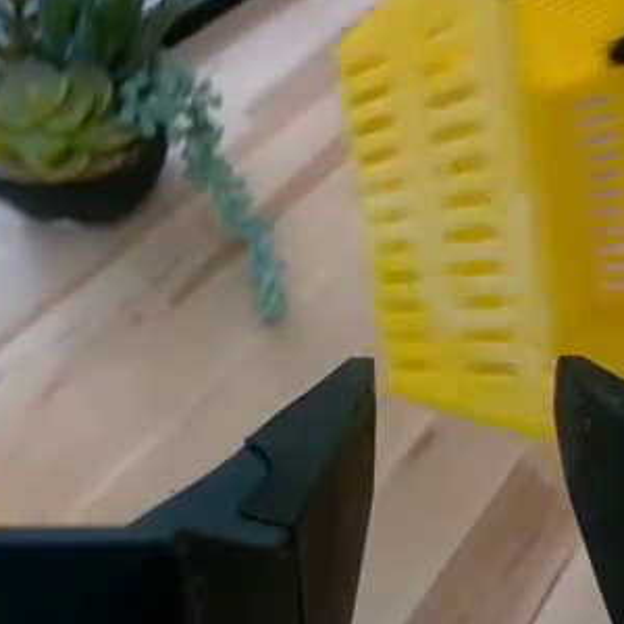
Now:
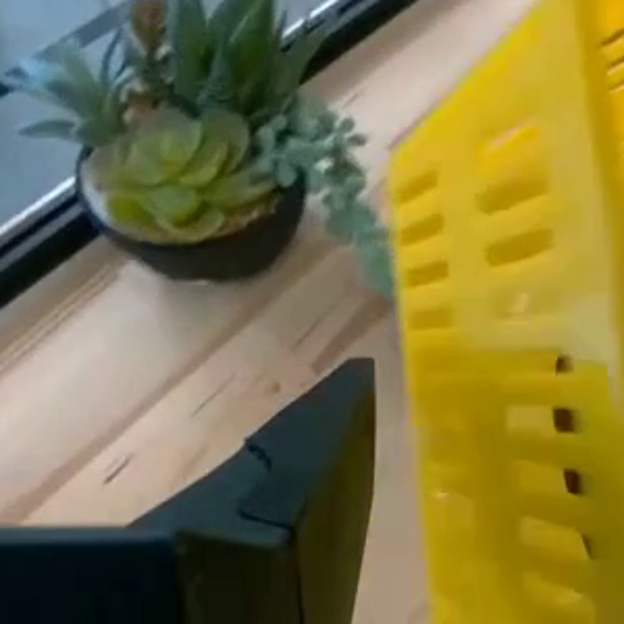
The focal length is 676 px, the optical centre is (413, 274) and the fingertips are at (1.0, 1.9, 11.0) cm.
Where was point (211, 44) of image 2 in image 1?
[77, 5]
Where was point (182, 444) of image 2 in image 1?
[46, 367]
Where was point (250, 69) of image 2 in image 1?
[115, 30]
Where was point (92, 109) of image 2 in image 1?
out of view
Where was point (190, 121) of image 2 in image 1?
[57, 73]
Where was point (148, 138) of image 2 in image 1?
[16, 85]
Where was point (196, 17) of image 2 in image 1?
out of view
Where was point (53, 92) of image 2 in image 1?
out of view
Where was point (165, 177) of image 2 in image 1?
[33, 121]
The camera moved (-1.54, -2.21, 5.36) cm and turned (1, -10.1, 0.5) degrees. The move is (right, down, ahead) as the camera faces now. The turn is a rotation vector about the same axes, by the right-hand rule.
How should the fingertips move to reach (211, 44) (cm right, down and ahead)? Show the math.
Match in image 1: (77, 5)
Lens distortion: small
Corrected for the turn = (77, 5) rotated by (-1, 10.1, -0.5) degrees = (215, 38)
Disparity in y = 38 - 44 = -6 px, too small to triangulate
Depth by eye ≈ 27.0 cm
Right of the camera = (x - centre x) · depth / focal length = (211 - 413) · 27.0 / 676 = -8.1 cm
Down from the camera = (y - centre y) · depth / focal length = (44 - 274) · 27.0 / 676 = -9.2 cm
From the fingertips = (right, down, depth) - fingertips = (-8.1, -9.2, 27.0) - (1.0, 1.9, 11.0) = (-9.1, -11.1, 16.0) cm
Is that point where the fingertips would close? no
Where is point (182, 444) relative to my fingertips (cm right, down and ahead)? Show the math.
Match in image 1: (46, 367)
Lens distortion: small
Corrected for the turn = (46, 367) rotated by (-1, 10.1, -0.5) degrees = (188, 374)
Disparity in y = 374 - 444 = -70 px
Pixels from centre = 374 - 274 = 100 px
Depth = (focal length · move down - pixels from centre · move ahead) / disparity = (676 · (-2.21) - 100 · 5.36) / (-70) = (-1493.96 - 536) / (-70) = -2029.96 / (-70) = 29.0 cm
Right of the camera = (x - centre x) · depth / focal length = (182 - 413) · 29.0 / 676 = -9.9 cm
Down from the camera = (y - centre y) · depth / focal length = (444 - 274) · 29.0 / 676 = 7.3 cm
From the fingertips = (right, down, depth) - fingertips = (-9.9, 7.3, 29.0) - (1.0, 1.9, 11.0) = (-10.9, 5.4, 18.0) cm
Is that point where the fingertips would close? no
